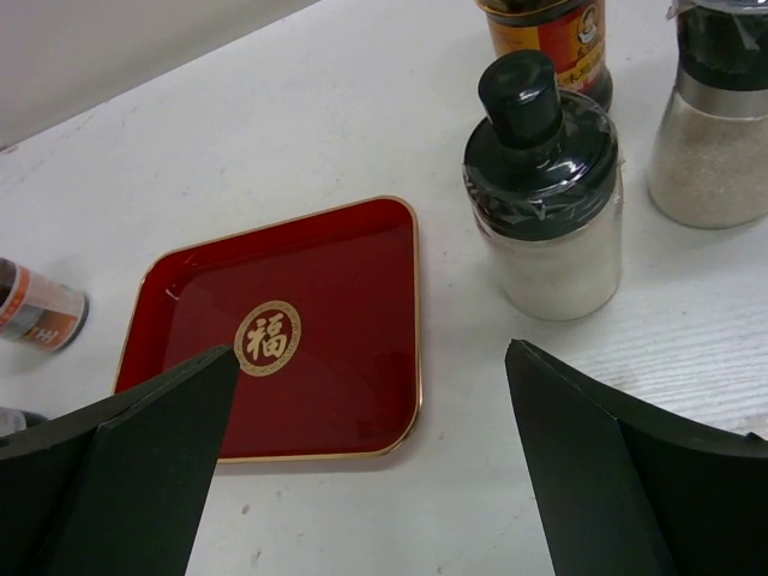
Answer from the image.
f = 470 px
Question: Could you tell me how far to the left or right the grey-capped pale shaker is from the fingers? Reply in plain English.
Answer: I'd say 0.143 m right.

Question: To center the gripper on the small black-capped bottle, go left or right? Reply in plain English.
Answer: I'm going with right.

Question: Would moving the gripper 0.2 m in its pointing direction leave it still before the grey-capped pale shaker? True or false?
Answer: false

Question: Tool tip moves 0.05 m along its heading. Still short of the tray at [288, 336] afterwards? True or false?
Answer: true

